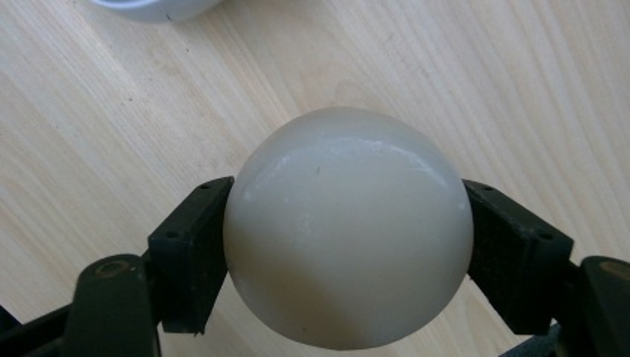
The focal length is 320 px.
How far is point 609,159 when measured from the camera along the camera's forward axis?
20.8 centimetres

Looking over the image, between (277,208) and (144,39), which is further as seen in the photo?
(144,39)

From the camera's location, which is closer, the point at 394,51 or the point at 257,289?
the point at 257,289

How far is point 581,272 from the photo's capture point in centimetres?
6.3

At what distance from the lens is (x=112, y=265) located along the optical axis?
0.065 m

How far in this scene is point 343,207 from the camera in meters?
0.074

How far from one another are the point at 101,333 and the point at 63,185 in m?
0.184

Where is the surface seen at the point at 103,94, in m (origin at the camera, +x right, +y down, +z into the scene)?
(-0.118, -0.047, 0.179)

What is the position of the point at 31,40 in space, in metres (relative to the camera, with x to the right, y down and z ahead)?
(-0.150, -0.073, 0.171)

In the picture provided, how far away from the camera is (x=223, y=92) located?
0.600 feet

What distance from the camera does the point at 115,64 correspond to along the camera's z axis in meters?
0.176

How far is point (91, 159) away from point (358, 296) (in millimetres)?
182

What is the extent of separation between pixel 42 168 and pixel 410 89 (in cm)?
22.0

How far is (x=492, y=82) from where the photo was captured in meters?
0.191

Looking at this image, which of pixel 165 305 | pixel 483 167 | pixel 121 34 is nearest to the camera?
pixel 165 305

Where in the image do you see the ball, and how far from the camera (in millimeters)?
[346,235], 76 millimeters

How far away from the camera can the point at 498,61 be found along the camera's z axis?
0.616 feet

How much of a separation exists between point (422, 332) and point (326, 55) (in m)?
0.200
